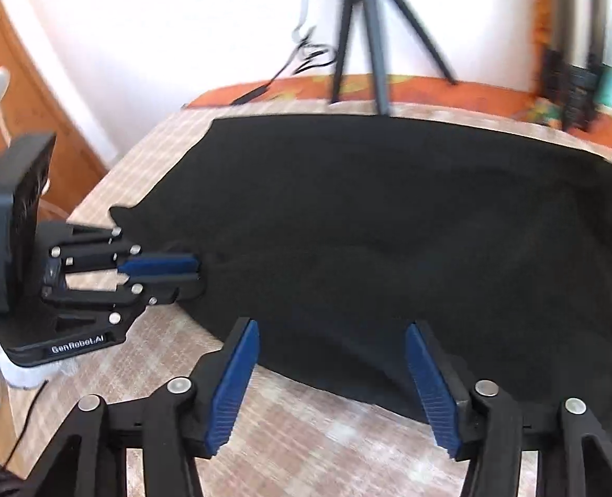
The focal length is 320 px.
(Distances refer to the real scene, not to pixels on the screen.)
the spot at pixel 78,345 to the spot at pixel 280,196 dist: 0.172 m
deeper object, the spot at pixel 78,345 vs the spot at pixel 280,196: the spot at pixel 280,196
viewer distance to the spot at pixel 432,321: 0.144 m
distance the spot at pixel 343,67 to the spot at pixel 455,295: 0.271 m
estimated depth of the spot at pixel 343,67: 0.304 m
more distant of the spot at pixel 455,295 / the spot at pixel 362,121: the spot at pixel 362,121
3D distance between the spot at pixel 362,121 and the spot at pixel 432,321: 0.187 m
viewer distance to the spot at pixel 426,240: 0.173 m
